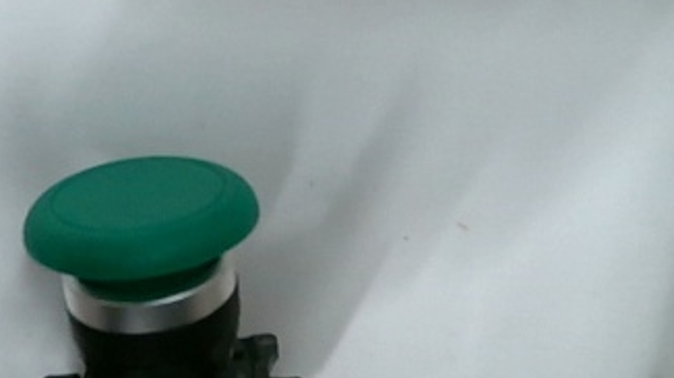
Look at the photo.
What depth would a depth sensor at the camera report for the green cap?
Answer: 12.7 centimeters
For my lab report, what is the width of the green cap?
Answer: 3.8 centimeters
